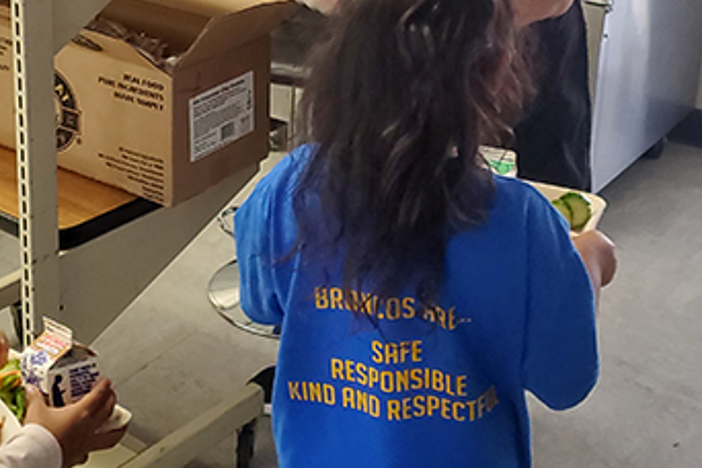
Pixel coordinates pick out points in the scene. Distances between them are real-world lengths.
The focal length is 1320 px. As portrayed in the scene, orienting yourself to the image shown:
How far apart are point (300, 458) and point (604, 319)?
149 centimetres

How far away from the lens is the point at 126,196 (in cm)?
174

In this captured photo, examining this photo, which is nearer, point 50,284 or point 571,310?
point 571,310

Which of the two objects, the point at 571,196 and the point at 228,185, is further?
the point at 228,185

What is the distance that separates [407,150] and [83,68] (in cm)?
72

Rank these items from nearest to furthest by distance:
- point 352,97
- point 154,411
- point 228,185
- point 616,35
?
point 352,97 → point 228,185 → point 154,411 → point 616,35

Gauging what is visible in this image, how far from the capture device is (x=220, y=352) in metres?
2.52

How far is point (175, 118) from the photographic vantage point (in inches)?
65.0

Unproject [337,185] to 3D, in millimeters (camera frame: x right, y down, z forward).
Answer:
(-12, -42, 1144)

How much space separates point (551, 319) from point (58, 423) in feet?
1.46

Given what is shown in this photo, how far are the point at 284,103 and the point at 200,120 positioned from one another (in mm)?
1642

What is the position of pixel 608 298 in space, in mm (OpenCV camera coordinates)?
(517, 127, 2782)

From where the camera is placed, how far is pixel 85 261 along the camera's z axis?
65.7 inches

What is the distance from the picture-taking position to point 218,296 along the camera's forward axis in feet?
8.81

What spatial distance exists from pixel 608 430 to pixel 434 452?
3.90 feet

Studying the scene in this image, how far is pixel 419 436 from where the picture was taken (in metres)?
1.24

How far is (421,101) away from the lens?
1106mm

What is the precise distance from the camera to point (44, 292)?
64.0 inches

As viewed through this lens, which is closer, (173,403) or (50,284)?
(50,284)

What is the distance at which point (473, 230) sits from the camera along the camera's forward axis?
1.16 metres

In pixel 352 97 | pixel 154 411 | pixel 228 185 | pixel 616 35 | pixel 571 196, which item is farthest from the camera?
pixel 616 35

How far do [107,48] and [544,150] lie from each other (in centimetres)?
70

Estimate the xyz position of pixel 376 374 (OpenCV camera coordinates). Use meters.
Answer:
(0.02, 0.13, 1.23)
